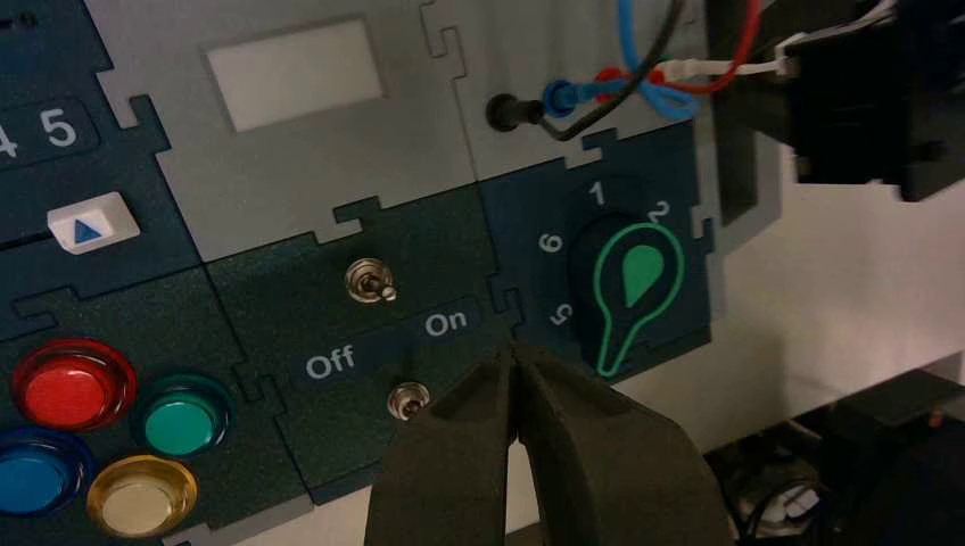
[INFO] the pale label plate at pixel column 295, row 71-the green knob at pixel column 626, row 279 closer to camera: the pale label plate
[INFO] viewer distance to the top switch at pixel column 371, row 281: 18.1 cm
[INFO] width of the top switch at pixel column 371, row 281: 1.8 cm
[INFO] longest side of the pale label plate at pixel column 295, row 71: 4.9 cm
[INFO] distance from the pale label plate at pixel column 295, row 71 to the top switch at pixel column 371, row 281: 7.5 cm
